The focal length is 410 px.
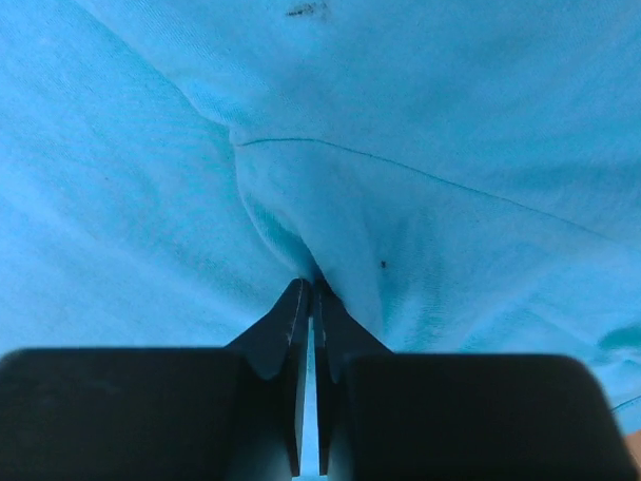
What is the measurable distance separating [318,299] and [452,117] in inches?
2.63

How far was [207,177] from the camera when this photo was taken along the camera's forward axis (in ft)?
0.44

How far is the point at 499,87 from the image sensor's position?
0.390 ft

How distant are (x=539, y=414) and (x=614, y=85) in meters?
0.13

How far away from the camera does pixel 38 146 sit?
0.13 metres

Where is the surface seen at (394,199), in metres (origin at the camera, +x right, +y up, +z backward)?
(0.024, 0.013, -0.135)

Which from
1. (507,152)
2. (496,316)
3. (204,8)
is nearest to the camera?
(204,8)

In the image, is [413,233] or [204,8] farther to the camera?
[413,233]

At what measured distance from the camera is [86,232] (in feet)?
0.47

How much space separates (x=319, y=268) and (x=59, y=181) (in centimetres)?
9.0

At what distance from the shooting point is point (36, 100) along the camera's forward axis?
0.400 ft

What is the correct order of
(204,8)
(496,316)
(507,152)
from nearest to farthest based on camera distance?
1. (204,8)
2. (507,152)
3. (496,316)

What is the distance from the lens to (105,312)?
0.519 ft

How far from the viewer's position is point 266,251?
14.8 cm

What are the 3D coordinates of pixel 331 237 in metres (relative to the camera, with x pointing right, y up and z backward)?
(0.004, 0.001, -0.134)

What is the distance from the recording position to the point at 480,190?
5.22 inches

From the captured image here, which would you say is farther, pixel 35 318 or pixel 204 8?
pixel 35 318

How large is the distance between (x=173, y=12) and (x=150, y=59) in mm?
15

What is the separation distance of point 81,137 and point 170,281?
0.06 meters

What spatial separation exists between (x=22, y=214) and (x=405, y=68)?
0.13 m

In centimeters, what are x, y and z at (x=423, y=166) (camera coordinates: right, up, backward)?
(3.2, 2.3, -12.9)

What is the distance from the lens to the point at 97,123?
0.13 metres
